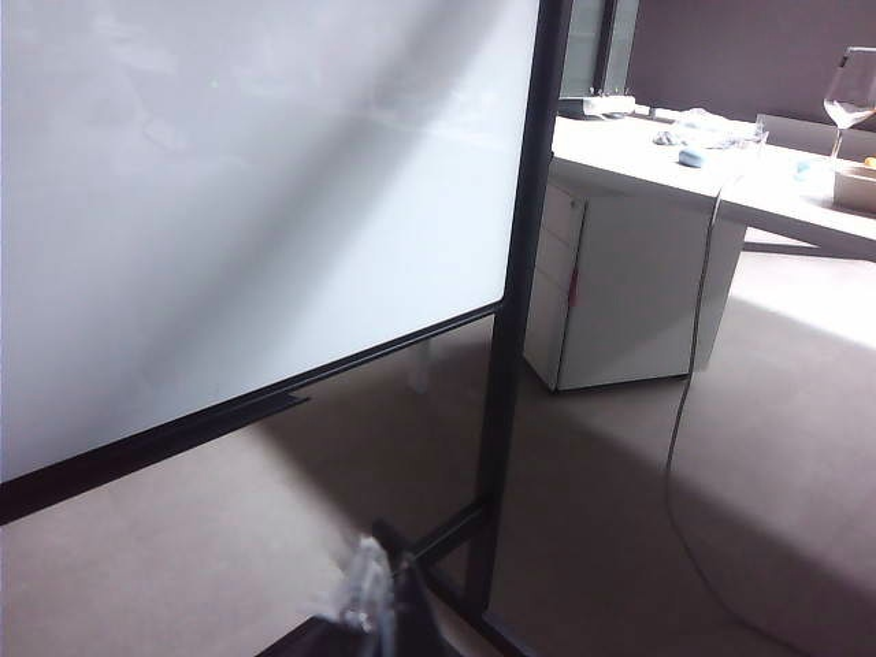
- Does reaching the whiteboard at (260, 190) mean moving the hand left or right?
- left
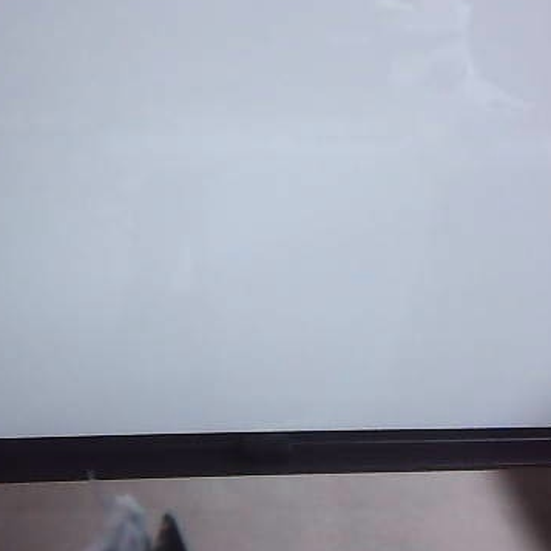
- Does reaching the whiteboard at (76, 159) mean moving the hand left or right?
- left
